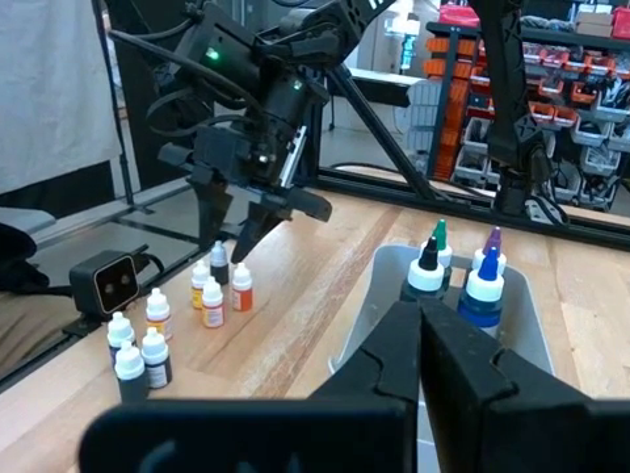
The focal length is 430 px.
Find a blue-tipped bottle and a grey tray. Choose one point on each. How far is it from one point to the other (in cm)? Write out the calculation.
Blue-tipped bottle: pixel (481, 301), depth ≈ 32.9 cm
Grey tray: pixel (521, 339), depth ≈ 34.1 cm
Difference in the image plane ≈ 4.9 cm
Depth difference = 34.1 - 32.9 = 1.2 cm
Distance = sqrt(difference in the image plane^2 + depth difference^2) = sqrt(4.9^2 + 1.2^2) = 5.0 cm
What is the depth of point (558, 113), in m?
2.112
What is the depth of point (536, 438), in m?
0.045
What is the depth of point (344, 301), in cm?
45.5
